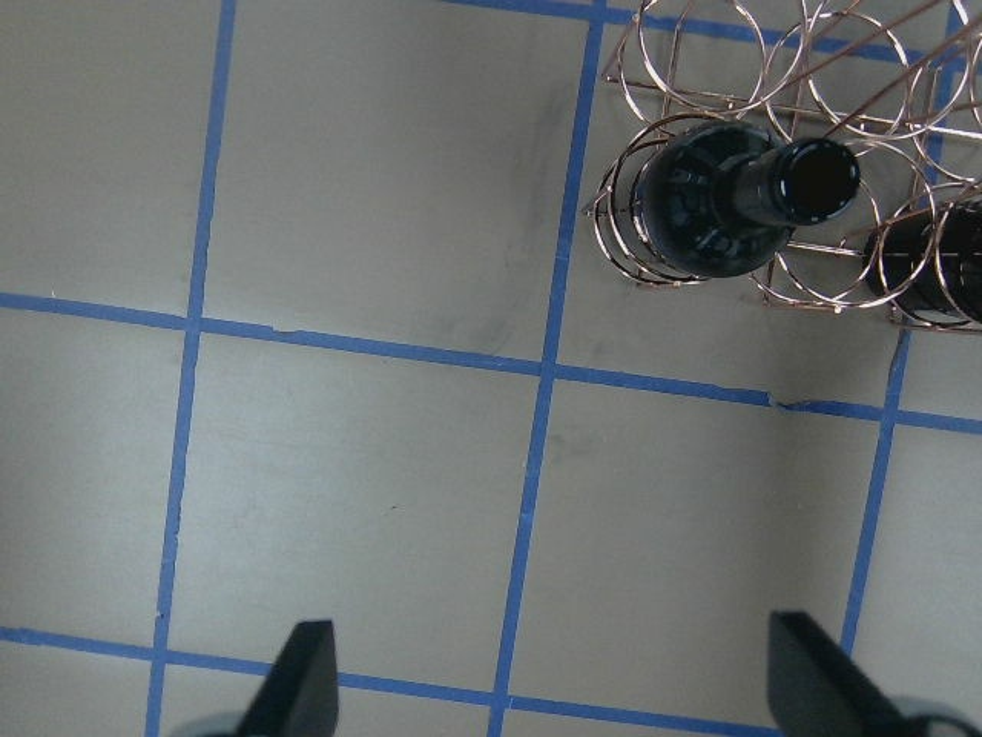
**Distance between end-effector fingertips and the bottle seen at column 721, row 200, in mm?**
199

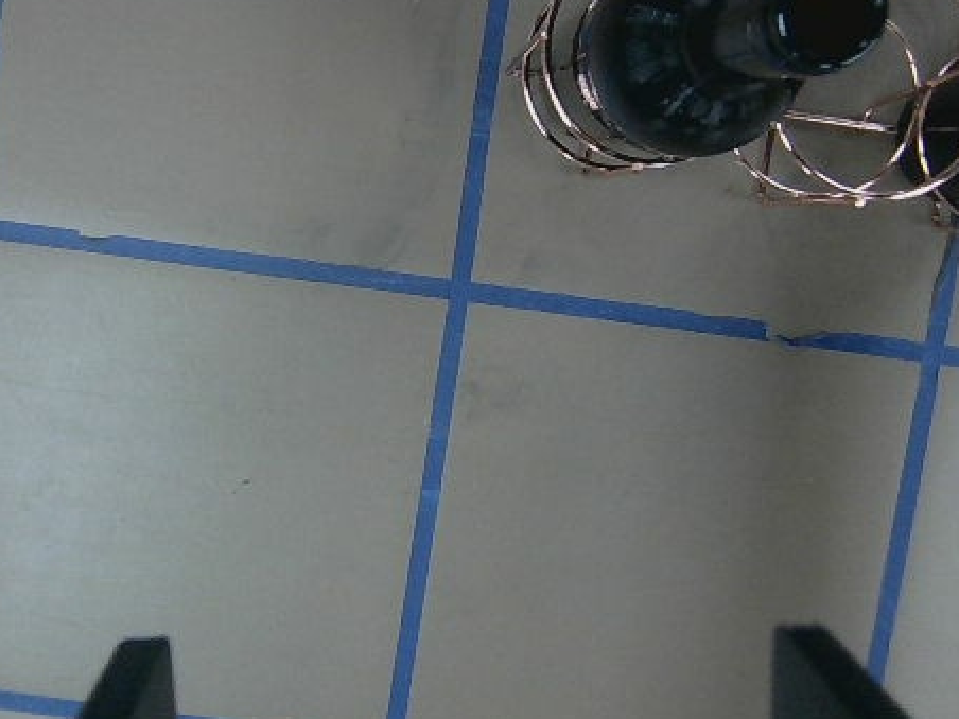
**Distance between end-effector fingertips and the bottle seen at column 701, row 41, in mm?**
200

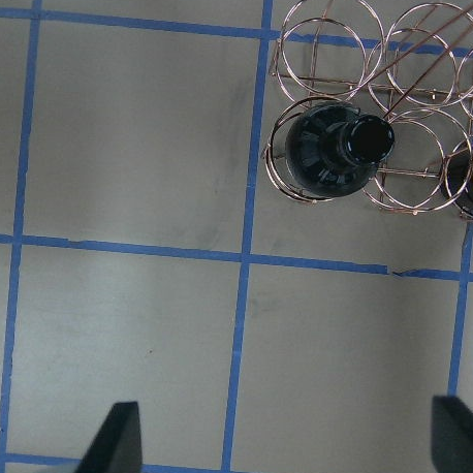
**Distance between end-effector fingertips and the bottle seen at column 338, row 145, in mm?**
165

